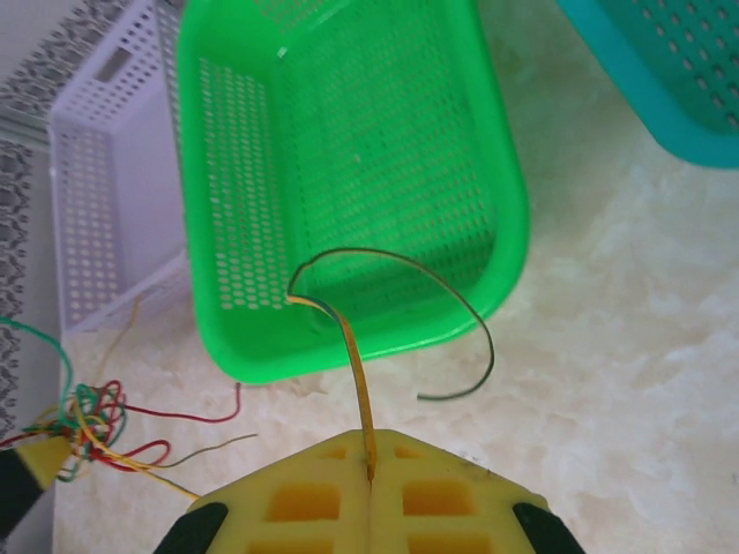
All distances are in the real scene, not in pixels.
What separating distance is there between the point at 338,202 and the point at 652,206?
0.807 feet

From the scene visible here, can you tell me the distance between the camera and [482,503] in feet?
0.21

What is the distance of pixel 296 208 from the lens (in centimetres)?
43.8

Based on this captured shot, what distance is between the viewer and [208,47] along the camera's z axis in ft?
1.40

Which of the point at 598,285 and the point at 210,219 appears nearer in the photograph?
the point at 598,285

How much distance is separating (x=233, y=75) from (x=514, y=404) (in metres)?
0.39

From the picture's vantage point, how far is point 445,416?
1.114 feet

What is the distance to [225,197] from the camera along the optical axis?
399mm

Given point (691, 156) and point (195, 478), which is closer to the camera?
point (691, 156)

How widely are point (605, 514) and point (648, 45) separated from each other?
29.3cm

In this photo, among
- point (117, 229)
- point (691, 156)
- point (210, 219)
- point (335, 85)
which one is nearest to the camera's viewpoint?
point (691, 156)

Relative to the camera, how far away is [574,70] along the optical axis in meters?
0.31

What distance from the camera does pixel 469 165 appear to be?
0.34 metres

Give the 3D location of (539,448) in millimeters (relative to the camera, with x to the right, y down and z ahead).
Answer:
(113, 111, 300)

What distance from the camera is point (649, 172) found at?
281 millimetres

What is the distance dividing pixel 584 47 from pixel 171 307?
497mm

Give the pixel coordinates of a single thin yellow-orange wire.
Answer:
(356,359)

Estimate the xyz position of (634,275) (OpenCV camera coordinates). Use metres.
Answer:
(0.164, -0.004, 0.280)
